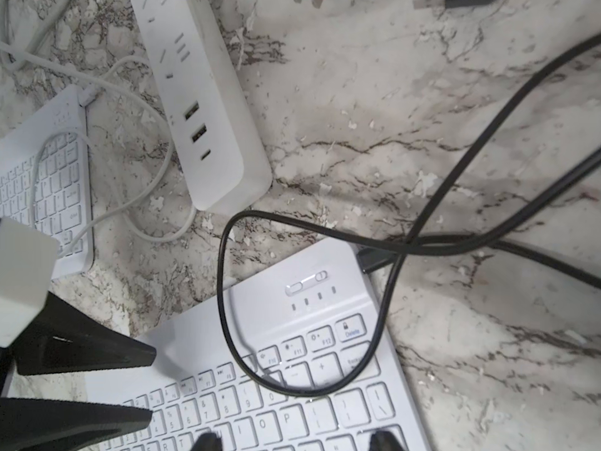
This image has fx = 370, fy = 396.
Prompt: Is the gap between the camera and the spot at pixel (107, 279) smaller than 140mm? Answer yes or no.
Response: no

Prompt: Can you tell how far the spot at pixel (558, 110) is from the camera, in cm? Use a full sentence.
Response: The spot at pixel (558, 110) has a depth from the camera of 14.3cm.

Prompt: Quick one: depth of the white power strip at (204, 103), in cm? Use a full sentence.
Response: Along the camera's viewing axis, the white power strip at (204, 103) is 20.3cm out.

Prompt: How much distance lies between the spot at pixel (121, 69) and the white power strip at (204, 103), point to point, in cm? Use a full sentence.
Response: The distance of the spot at pixel (121, 69) from the white power strip at (204, 103) is about 13.3cm.

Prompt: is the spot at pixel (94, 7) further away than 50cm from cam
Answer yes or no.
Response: no

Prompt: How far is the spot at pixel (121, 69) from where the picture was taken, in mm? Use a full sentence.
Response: The spot at pixel (121, 69) has a depth from the camera of 289mm.

